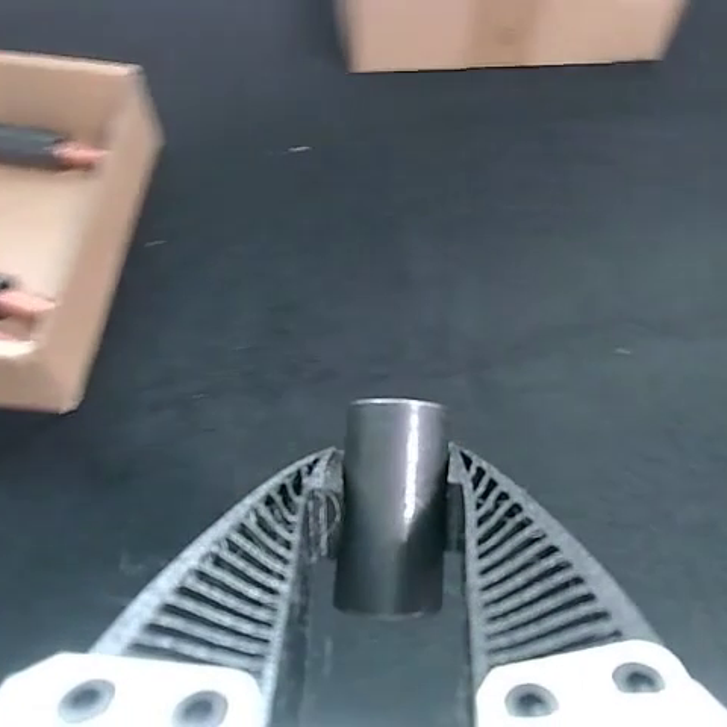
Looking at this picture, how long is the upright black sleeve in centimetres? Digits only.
3.8

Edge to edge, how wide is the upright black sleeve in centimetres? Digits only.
1.9

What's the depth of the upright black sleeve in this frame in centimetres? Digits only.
12.2

